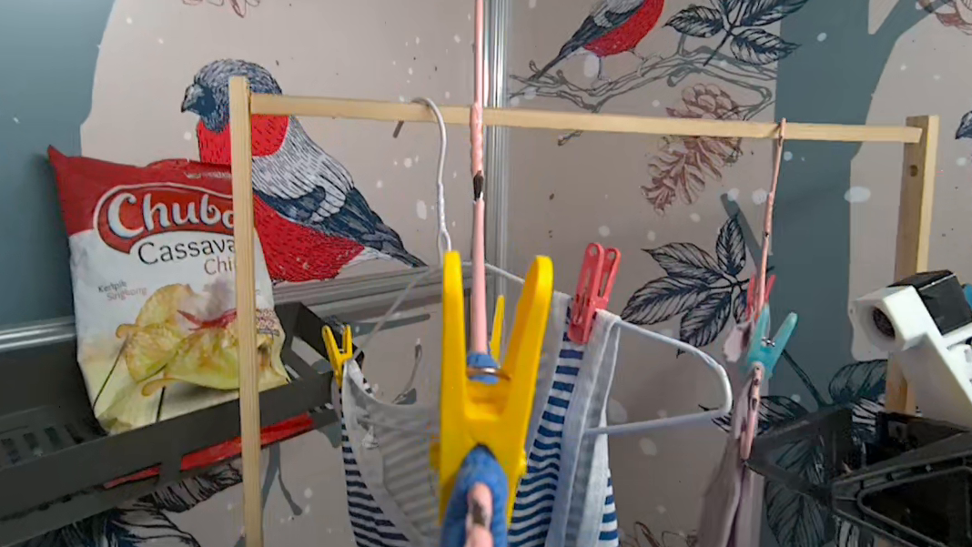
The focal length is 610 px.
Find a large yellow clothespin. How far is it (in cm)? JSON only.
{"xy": [484, 410], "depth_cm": 11.1}
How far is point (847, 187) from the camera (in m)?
0.71
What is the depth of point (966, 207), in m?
0.65
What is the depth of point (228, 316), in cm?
53.8
